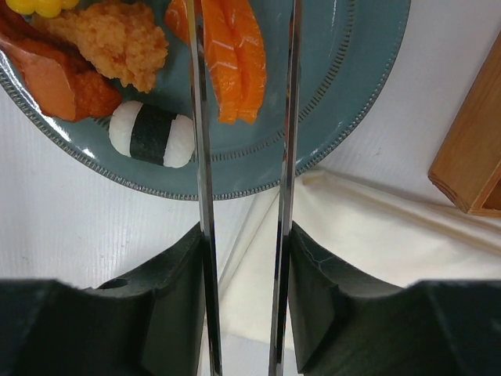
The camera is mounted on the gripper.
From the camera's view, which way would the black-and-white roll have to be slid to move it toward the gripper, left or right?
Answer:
Right
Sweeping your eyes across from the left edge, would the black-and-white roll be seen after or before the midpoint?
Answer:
Before
